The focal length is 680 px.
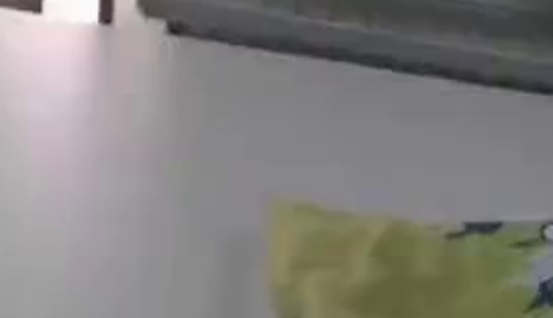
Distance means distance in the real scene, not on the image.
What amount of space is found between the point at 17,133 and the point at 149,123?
0.073 metres

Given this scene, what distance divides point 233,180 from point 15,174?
0.102 m

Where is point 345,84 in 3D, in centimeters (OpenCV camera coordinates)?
(5.6, -5.9, 53.4)

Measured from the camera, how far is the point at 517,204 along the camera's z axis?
0.363 metres

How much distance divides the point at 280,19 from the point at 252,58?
0.496 meters

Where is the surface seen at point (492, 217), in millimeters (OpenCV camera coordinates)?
(114, 30, 344)

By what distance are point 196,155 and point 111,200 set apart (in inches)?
2.70

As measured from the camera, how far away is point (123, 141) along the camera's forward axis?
0.371 metres

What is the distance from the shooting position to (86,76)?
460 millimetres

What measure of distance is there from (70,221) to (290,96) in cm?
22.7

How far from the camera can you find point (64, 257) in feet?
0.866

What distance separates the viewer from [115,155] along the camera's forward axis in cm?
35.3

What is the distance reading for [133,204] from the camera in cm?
30.8

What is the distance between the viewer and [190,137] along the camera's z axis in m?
0.390

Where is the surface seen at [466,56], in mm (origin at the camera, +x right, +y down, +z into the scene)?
(299, -161, 1044)

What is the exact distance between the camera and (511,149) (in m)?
0.447

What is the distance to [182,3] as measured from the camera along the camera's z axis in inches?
41.20

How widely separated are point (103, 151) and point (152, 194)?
0.051 metres
